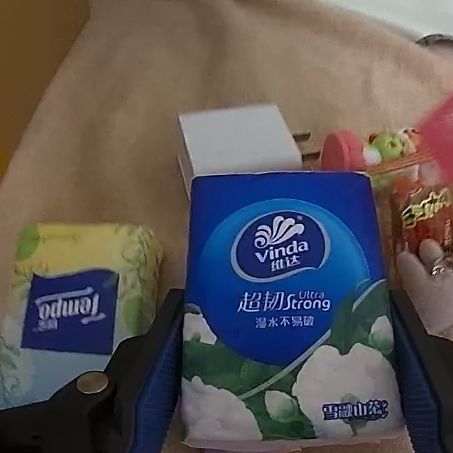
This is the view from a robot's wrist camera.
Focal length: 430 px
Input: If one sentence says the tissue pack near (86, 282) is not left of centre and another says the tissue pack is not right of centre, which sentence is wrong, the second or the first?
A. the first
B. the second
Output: A
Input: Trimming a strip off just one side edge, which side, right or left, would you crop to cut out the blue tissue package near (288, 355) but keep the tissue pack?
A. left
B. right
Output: B
